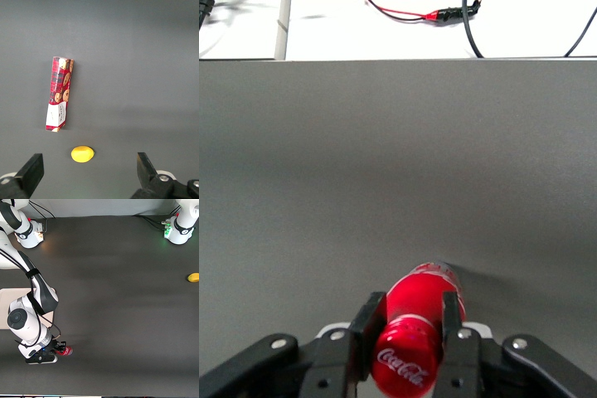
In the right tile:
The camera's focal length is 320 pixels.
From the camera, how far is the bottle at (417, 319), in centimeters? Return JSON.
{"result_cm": 13}

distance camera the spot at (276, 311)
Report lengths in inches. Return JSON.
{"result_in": 13}

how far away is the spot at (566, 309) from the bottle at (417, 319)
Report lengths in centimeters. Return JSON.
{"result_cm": 20}

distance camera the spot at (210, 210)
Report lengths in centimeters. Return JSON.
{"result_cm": 35}

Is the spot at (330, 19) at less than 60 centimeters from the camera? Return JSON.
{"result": true}

